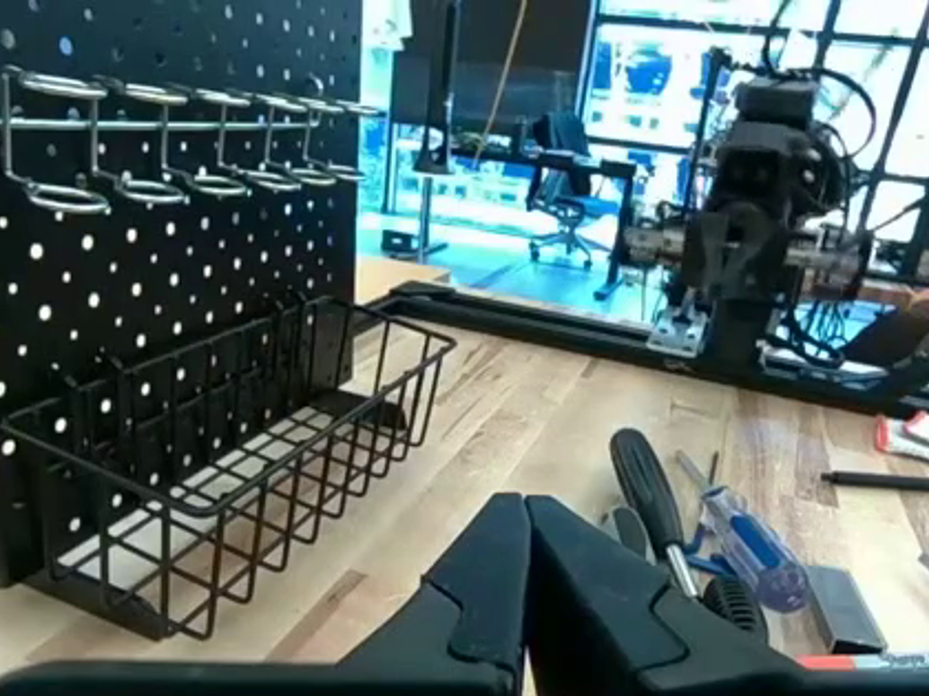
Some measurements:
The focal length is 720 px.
**Question:** offset fingertips→the screwdriver at pixel [757, 553], gripper frame, all three axes
Answer in centimetres. No need to be exact. Number only. Count left and down and forward as positive.
**Answer:** [-14, 14, 23]

